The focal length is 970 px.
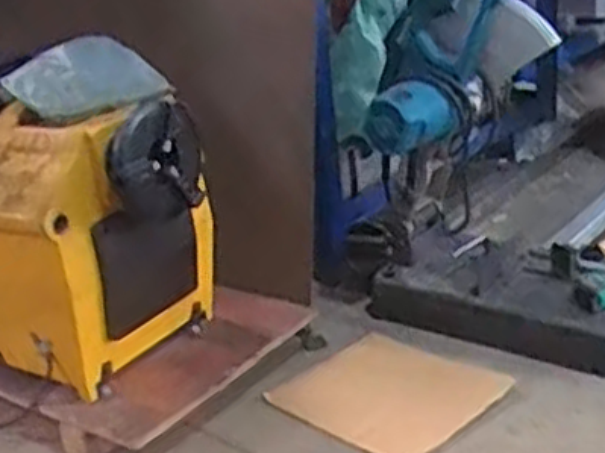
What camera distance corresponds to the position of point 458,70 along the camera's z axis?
1.625m

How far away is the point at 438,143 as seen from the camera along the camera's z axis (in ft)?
5.599

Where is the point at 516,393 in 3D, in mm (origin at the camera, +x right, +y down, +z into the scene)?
(315, 246, 1442)

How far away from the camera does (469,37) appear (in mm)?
1598

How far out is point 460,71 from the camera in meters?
1.630

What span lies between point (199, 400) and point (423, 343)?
1.299 feet

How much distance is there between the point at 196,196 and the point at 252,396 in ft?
1.083

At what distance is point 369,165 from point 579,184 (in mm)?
651

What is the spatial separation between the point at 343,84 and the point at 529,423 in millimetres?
803

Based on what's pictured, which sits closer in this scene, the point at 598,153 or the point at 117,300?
the point at 117,300

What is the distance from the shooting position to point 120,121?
4.388 ft

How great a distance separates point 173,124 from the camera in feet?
4.508

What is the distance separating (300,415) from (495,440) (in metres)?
0.278

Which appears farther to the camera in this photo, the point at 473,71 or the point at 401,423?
the point at 473,71

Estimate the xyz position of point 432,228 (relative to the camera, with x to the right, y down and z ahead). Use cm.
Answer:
(23.9, 0.3, 178.7)

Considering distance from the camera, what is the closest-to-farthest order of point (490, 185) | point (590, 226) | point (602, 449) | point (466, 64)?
point (602, 449)
point (466, 64)
point (590, 226)
point (490, 185)

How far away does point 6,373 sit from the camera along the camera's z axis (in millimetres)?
1513

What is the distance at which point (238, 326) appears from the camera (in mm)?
1538

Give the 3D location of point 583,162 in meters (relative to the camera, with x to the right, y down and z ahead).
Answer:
(0.681, -0.155, 2.370)

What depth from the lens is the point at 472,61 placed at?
1.621 meters

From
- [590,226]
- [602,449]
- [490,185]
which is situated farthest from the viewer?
[490,185]

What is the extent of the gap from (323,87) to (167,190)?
58.2cm

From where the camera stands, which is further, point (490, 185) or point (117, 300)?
point (490, 185)
